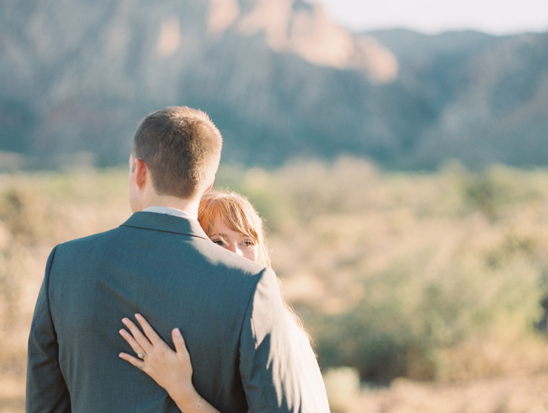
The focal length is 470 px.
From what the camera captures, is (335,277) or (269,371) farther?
(335,277)

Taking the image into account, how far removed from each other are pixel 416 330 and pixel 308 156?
5153 centimetres

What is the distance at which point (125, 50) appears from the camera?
67.6m

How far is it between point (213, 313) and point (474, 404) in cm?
540

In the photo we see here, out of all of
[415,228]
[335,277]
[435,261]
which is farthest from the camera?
[415,228]

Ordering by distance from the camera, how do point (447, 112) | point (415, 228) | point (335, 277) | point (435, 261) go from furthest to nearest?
1. point (447, 112)
2. point (415, 228)
3. point (335, 277)
4. point (435, 261)

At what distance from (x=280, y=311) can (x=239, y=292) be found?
0.16 metres

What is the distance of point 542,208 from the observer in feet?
49.6

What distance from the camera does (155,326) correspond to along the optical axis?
4.64 feet

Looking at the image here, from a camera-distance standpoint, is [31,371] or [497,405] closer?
[31,371]

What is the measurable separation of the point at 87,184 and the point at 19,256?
86.3 ft

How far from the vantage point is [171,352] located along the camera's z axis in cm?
139

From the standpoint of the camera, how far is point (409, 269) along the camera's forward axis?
8906mm

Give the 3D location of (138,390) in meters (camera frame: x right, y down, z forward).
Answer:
(-0.42, 0.57, 1.46)

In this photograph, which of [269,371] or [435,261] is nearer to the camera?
[269,371]

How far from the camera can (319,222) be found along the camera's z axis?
71.1 feet

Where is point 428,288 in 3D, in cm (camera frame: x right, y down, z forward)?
(259, 137, 792)

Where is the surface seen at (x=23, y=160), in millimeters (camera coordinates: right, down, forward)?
(-29905, -5522, 56438)

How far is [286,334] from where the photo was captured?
57.8 inches

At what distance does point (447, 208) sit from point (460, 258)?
12895 millimetres

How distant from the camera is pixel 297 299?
12133 mm

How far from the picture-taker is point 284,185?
24.8 m

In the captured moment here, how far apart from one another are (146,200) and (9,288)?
23.3ft
